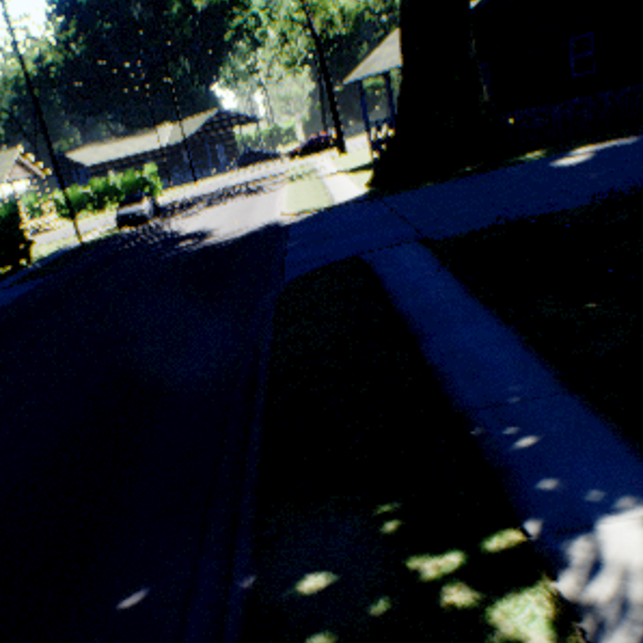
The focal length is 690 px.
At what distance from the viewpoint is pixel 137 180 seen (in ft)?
218

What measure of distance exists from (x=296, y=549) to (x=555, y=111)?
92.2ft

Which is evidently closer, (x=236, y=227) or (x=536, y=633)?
(x=536, y=633)

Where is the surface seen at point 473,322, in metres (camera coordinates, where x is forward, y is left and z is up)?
(9.58, -1.97, -0.08)

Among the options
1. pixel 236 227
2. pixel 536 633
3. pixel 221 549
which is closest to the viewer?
pixel 536 633

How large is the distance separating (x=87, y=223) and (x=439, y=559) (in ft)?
182

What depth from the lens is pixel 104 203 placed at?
67.2m

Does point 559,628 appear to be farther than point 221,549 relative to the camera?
No

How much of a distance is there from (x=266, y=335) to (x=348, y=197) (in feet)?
56.4

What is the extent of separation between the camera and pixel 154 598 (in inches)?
194

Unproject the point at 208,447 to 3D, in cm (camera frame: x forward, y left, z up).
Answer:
(754, 128, -142)

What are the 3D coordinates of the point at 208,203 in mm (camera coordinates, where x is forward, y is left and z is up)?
(43580, 7118, 6958)

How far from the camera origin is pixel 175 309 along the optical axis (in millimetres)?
15126

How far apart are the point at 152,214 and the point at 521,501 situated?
38.5 meters

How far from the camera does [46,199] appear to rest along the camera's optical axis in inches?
2669

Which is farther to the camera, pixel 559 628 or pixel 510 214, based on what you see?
pixel 510 214

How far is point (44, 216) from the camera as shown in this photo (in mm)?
63218

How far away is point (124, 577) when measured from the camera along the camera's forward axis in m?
5.28

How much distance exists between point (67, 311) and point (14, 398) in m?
7.19

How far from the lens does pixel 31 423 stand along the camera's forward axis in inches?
378

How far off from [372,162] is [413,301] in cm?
3301

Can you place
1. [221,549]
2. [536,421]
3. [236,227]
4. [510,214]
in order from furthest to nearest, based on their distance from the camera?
[236,227] → [510,214] → [536,421] → [221,549]

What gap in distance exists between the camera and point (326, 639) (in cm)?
402
